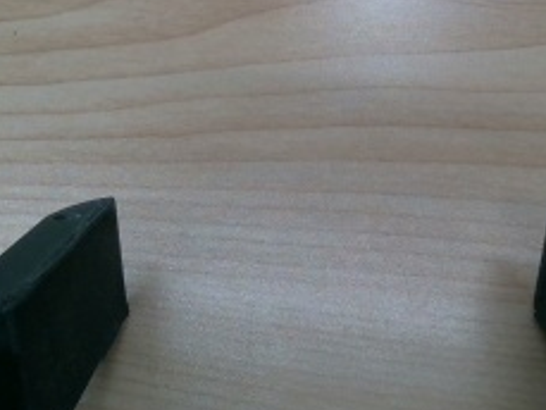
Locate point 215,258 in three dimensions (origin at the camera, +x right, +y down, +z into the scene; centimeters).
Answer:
(-1.2, 1.1, 10.8)

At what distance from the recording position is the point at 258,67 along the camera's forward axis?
0.431 ft

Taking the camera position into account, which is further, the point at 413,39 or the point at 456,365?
the point at 413,39

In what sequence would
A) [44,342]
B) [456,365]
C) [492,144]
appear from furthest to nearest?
[492,144] > [456,365] > [44,342]

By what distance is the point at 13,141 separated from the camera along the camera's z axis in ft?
0.404

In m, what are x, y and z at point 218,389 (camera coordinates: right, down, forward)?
(-0.010, 0.034, 0.097)

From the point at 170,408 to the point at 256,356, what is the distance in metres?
0.018

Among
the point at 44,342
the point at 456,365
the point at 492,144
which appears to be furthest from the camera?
the point at 492,144

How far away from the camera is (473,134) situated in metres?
0.121

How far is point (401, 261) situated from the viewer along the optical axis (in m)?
0.107

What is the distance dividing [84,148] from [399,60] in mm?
81

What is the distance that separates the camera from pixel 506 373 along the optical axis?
9.6 centimetres

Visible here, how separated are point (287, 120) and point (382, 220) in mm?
34

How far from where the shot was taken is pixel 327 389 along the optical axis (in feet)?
0.315

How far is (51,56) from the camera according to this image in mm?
135

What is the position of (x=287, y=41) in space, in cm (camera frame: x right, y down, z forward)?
(0.4, -4.3, 13.6)

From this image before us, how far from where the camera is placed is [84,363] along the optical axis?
0.077m

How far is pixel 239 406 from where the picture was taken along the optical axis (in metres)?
0.095

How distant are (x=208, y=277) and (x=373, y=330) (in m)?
0.034

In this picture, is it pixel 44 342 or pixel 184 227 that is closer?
pixel 44 342

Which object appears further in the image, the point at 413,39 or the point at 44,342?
the point at 413,39

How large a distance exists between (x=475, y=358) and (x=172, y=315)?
0.193 ft

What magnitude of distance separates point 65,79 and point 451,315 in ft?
0.350
